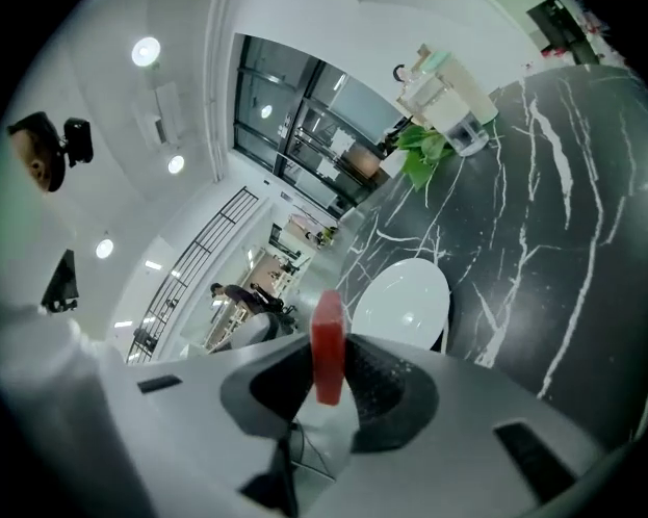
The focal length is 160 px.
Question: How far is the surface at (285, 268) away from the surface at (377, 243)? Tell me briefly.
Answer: About 542 cm, straight-line.

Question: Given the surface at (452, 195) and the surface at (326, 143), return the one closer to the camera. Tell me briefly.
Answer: The surface at (452, 195) is closer.

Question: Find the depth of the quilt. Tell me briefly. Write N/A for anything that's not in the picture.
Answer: N/A

